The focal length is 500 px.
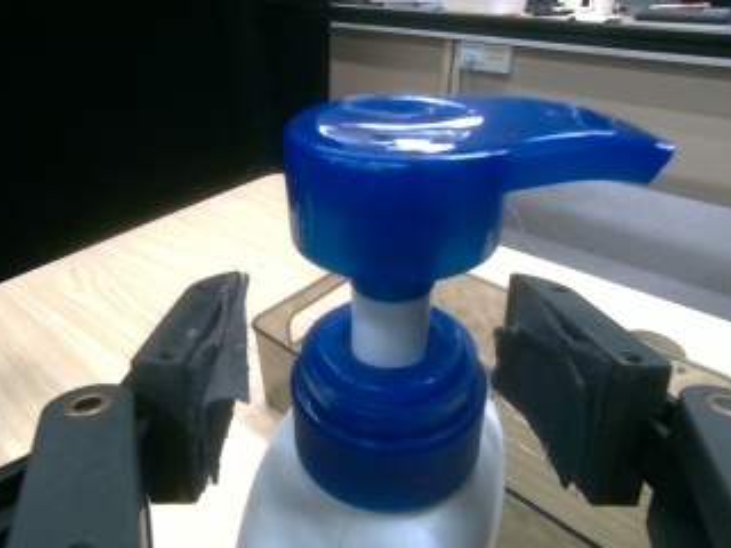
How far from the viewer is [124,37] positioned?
122.4 cm

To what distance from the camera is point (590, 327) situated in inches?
3.15

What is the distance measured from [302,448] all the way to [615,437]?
5.0cm

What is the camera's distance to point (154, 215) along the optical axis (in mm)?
1479

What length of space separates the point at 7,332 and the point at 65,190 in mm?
971

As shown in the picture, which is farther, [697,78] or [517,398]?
[697,78]

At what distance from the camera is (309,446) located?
8.6 cm

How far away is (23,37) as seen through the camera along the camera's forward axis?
1.053 metres

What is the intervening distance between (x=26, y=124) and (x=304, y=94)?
2.389ft

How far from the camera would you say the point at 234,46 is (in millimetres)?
1423

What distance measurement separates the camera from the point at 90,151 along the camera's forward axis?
4.128ft

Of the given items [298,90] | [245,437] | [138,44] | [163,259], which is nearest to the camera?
[245,437]

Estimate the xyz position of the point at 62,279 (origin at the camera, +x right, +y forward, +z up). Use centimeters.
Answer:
(-32.0, 50.0, -0.6)

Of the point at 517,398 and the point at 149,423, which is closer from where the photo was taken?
the point at 149,423

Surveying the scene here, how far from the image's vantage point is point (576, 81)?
1.454 m

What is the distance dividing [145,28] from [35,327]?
1.104 m

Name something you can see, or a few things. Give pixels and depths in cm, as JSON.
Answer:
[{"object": "blue collar", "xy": [387, 416], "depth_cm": 7.6}]

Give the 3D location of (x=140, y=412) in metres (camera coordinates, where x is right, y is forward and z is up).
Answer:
(-0.032, 0.067, -0.019)
